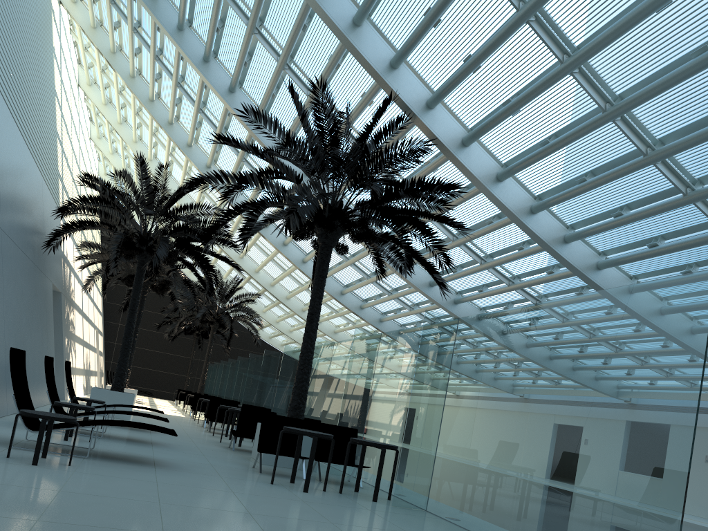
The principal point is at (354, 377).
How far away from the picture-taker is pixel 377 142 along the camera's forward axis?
11206 mm

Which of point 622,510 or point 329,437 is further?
point 329,437

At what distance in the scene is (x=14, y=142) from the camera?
1194cm

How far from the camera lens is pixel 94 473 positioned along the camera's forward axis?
20.7ft

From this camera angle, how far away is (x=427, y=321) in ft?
26.5

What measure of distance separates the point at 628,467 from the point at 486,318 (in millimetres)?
3047

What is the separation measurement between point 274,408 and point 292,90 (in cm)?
824

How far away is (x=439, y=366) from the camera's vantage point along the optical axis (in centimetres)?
812

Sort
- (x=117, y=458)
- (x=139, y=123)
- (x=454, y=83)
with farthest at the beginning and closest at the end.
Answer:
(x=139, y=123) > (x=454, y=83) > (x=117, y=458)

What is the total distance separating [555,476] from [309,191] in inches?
238

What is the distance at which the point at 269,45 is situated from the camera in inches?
529

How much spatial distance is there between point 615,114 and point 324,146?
15.5 ft

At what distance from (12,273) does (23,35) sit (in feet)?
19.9

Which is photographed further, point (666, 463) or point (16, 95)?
point (16, 95)

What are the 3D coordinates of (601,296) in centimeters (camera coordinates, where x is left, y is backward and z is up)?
(-232, -565, 76)

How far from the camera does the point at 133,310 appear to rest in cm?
1539

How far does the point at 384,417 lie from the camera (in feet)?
32.9

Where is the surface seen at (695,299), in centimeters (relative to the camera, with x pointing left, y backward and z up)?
(-263, -465, 61)

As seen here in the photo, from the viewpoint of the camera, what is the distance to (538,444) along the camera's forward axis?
609cm

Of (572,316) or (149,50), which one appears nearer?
(572,316)

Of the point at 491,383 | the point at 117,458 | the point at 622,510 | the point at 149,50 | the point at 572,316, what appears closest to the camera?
the point at 622,510

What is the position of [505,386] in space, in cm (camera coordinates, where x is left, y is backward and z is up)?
(-172, -685, -10)

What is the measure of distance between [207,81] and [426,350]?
11.9 m
